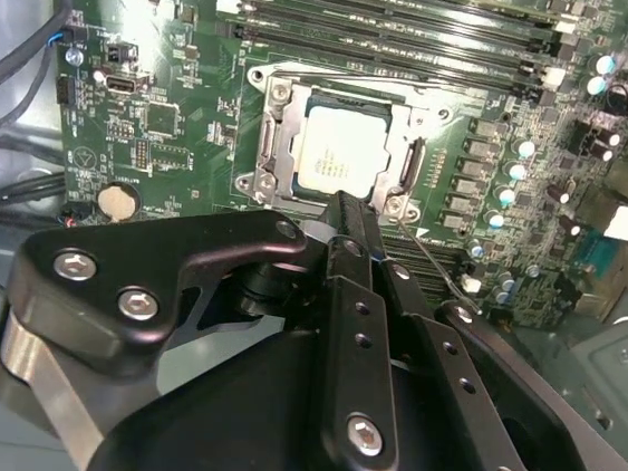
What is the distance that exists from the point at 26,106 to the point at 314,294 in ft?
0.72

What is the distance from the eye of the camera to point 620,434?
189 millimetres

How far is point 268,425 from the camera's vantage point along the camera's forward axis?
6.6cm

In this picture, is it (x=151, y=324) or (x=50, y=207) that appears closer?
(x=151, y=324)

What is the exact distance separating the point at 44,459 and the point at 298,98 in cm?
18.1

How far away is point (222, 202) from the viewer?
9.82 inches

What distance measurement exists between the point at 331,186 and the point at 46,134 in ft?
0.54

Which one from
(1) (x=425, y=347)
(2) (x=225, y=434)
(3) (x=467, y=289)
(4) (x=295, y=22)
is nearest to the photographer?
(2) (x=225, y=434)

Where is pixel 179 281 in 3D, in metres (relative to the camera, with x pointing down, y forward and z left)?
(0.008, 0.080, 0.024)

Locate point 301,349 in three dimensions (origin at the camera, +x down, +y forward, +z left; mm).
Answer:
(22, 84, 2)

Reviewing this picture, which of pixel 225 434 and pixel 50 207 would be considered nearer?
pixel 225 434

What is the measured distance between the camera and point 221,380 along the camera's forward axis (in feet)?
0.23

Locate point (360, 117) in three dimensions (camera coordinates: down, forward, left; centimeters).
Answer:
(-5.8, 21.9, -2.3)

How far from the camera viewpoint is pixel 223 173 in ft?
0.79

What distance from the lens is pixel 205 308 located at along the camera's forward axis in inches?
3.87

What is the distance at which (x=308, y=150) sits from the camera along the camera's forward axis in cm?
22.7

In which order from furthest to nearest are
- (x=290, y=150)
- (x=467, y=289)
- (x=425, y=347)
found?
(x=467, y=289)
(x=290, y=150)
(x=425, y=347)

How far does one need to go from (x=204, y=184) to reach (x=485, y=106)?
154 millimetres

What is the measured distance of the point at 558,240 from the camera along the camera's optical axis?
258mm

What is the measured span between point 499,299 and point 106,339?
249 millimetres

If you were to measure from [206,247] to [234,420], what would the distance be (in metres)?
0.04

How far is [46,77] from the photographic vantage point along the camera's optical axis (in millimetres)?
235

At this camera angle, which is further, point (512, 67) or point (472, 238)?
point (472, 238)
